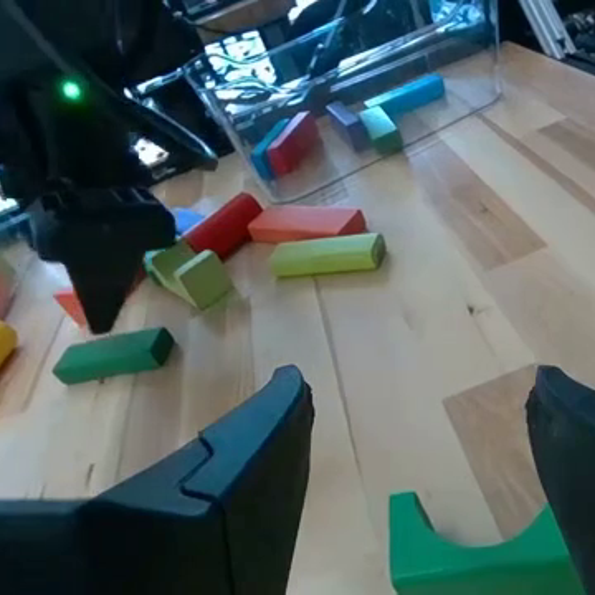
Operator: Which of the blue block near [423, 90] and the green notched block near [523, 567] is closer to the fingertips?
Robot: The green notched block.
